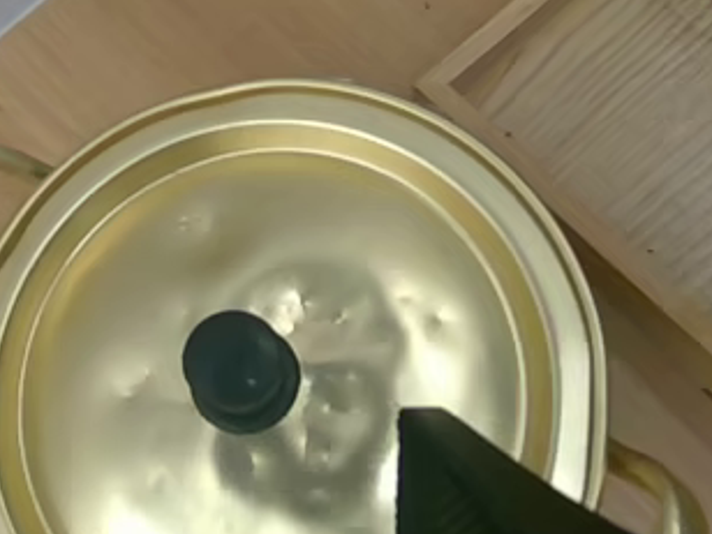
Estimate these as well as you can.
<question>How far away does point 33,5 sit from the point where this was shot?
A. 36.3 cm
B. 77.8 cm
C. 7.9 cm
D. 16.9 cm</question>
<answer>A. 36.3 cm</answer>
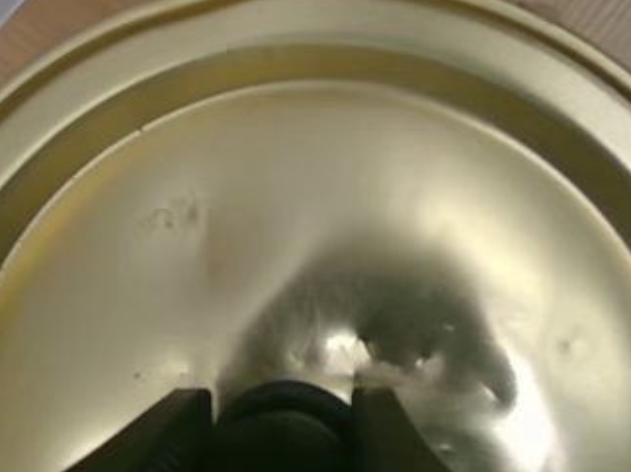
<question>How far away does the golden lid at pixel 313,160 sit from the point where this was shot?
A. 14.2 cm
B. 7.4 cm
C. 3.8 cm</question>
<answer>A. 14.2 cm</answer>
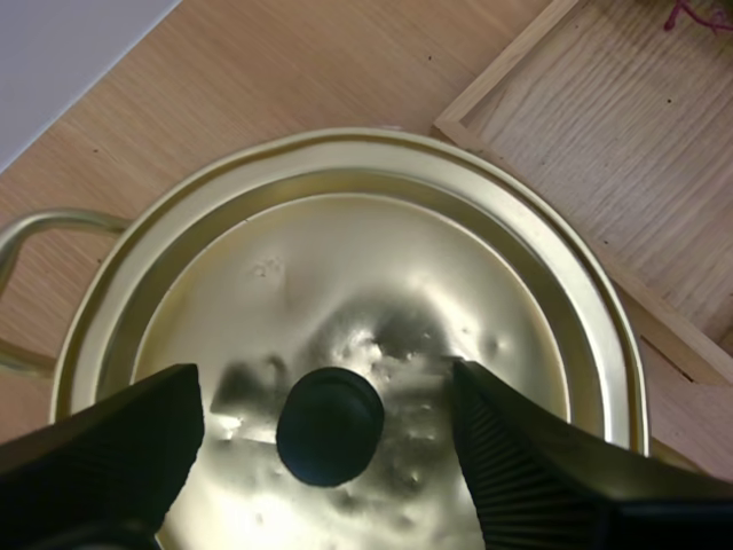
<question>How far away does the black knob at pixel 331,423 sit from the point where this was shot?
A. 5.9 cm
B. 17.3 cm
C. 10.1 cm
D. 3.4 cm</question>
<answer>C. 10.1 cm</answer>
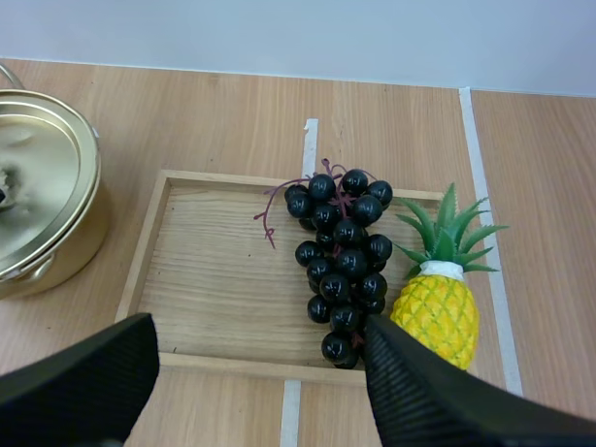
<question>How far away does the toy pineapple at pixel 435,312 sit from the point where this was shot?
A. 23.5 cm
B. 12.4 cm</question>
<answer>A. 23.5 cm</answer>
